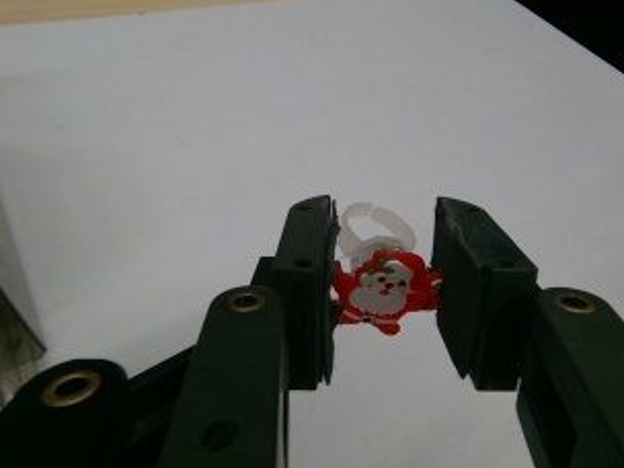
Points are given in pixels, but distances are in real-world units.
Input: If I drew a straight line from the spot at pixel (512,21) to the spot at pixel (308,421), how long would it be?
Output: 0.454 meters
Input: Could you tell me how far apart the spot at pixel (493,210) and the spot at pixel (622,130) really are?
Output: 0.185 meters
Input: The spot at pixel (622,130) or the spot at pixel (620,222): which one is nearer the camera?
Output: the spot at pixel (620,222)
